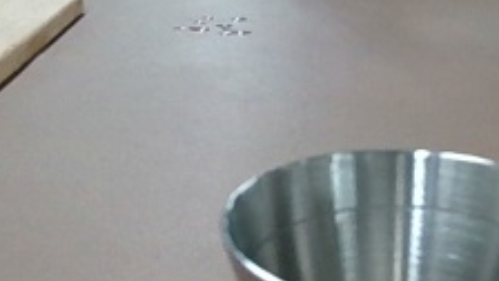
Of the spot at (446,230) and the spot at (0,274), the spot at (0,274) is lower.
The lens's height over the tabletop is 15.8 centimetres.
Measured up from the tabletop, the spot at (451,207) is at 10.8 centimetres.
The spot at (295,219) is 10.9 centimetres above the tabletop.
